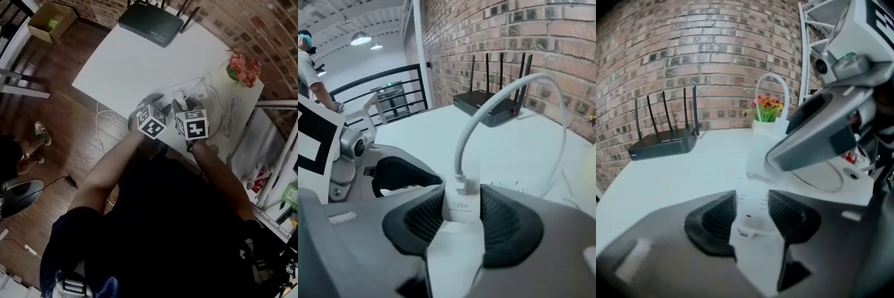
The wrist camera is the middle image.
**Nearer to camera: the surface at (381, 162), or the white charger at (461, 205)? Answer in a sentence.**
Checking the surface at (381, 162) against the white charger at (461, 205), the one with less depth is the white charger at (461, 205).

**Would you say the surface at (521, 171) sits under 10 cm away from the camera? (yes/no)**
No

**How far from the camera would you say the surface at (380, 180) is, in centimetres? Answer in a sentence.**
From the viewpoint of this photo, the surface at (380, 180) is 14.1 cm away.

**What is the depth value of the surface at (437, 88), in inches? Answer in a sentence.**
Relative to the camera, the surface at (437, 88) sits at a depth of 53.9 in.

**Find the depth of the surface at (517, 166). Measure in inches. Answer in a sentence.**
Along the camera's viewing axis, the surface at (517, 166) is 7.7 in out.

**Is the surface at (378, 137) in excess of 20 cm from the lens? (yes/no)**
Yes

